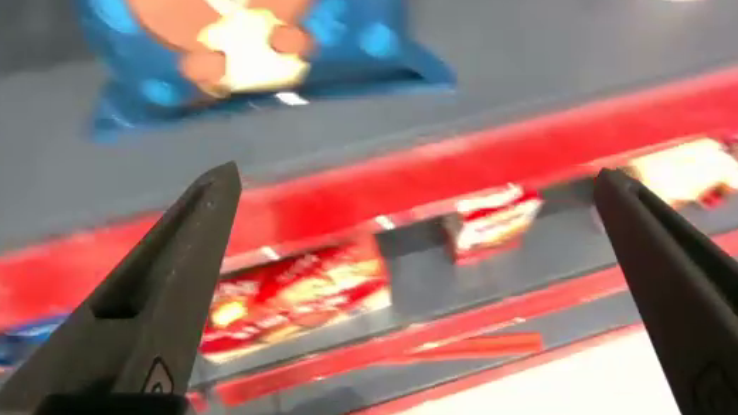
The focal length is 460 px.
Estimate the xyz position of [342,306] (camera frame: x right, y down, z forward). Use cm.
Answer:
(-3.3, 12.1, 58.5)

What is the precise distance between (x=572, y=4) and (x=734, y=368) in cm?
29.3

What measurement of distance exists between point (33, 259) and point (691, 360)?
0.273 meters

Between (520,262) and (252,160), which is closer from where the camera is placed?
(252,160)

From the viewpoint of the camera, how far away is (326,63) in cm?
25.5

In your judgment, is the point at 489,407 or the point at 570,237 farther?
the point at 489,407

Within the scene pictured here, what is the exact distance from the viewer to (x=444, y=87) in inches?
10.94

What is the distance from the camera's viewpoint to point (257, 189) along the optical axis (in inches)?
10.22

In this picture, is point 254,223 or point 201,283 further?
point 254,223

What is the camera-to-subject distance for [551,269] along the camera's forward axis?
2.117 ft

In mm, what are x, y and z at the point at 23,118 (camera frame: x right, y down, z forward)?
(-205, -53, 284)

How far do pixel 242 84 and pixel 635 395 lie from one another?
1034 mm

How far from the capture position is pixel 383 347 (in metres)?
0.631

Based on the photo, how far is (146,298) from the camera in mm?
83

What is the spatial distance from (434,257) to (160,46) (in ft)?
1.634

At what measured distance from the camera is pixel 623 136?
28.1cm

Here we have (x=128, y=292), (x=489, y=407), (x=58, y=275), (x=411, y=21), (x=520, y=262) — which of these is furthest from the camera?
(x=489, y=407)

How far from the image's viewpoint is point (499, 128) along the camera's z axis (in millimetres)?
266

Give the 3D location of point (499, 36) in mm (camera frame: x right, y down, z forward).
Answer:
(84, -110, 295)

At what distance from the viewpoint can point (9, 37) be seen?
0.320m

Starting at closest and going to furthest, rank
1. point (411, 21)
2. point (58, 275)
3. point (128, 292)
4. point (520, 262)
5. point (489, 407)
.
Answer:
point (128, 292), point (58, 275), point (411, 21), point (520, 262), point (489, 407)

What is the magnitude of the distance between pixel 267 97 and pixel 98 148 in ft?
0.322

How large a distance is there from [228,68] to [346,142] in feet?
0.237
